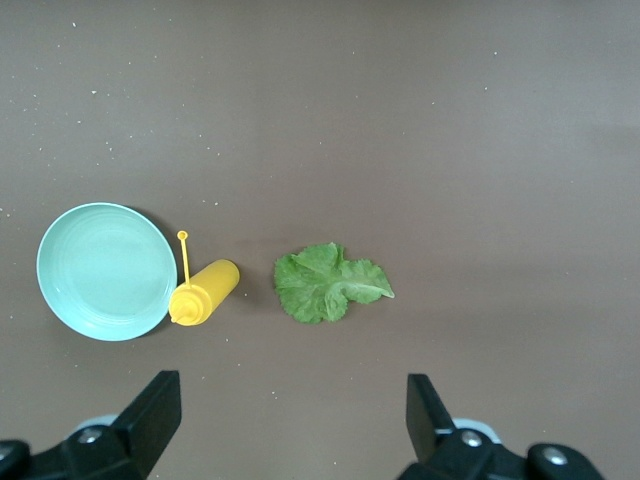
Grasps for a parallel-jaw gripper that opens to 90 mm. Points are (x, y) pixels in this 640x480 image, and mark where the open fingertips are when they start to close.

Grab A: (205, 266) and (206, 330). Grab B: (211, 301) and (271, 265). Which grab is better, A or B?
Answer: A

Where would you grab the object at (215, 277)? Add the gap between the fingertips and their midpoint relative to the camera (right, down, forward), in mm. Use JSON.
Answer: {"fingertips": [[177, 276], [217, 320]], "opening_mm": 67, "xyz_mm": [-141, 64, 436]}

